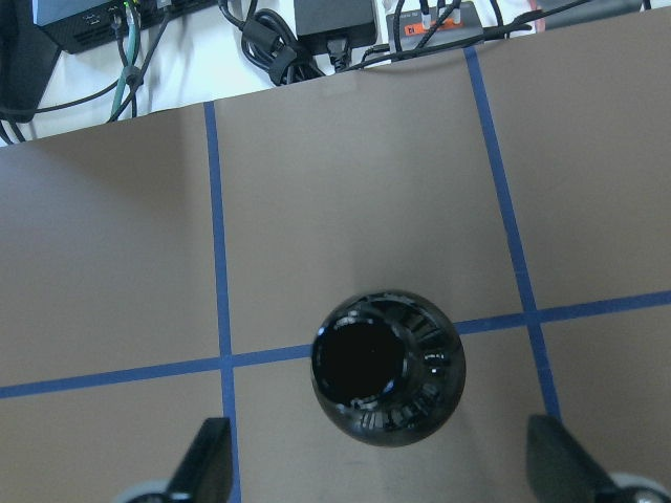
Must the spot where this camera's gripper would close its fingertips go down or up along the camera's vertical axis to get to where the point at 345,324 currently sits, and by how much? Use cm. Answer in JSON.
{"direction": "up", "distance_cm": 3.9}

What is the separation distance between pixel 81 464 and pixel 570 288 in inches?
16.18

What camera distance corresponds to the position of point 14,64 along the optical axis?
1.849 feet

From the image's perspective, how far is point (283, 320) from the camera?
39.5 cm

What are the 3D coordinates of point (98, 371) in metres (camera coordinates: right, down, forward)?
(-0.204, 0.102, 0.408)

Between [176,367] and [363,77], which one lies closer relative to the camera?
[176,367]

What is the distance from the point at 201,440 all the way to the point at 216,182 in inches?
13.11

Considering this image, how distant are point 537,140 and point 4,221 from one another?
489 millimetres

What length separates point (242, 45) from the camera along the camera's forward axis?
0.537m

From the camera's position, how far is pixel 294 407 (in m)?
0.376

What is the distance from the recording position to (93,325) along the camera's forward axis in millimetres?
419

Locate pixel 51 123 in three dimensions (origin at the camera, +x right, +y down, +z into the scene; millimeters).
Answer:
(-336, -149, 564)

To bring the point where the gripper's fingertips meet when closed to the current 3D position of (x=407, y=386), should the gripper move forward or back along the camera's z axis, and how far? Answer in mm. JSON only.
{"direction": "back", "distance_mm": 32}

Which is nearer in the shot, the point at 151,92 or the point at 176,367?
the point at 176,367

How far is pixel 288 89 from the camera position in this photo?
1.464 feet

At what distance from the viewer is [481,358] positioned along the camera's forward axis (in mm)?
364

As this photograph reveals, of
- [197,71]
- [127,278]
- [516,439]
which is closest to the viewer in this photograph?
[516,439]

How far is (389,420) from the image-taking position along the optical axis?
20.4cm

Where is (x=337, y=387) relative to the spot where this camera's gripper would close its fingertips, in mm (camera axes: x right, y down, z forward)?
(-13, -23, -34)

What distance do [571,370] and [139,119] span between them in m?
0.433

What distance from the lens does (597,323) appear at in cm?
35.8

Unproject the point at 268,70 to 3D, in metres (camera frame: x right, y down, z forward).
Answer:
(-0.076, -0.192, 0.516)

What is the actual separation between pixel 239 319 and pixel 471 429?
0.653 ft

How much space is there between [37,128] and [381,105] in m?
0.413

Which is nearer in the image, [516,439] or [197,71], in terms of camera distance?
[516,439]

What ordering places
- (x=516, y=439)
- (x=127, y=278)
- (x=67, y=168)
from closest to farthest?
(x=516, y=439), (x=127, y=278), (x=67, y=168)

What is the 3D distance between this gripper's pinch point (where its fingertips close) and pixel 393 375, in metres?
0.044
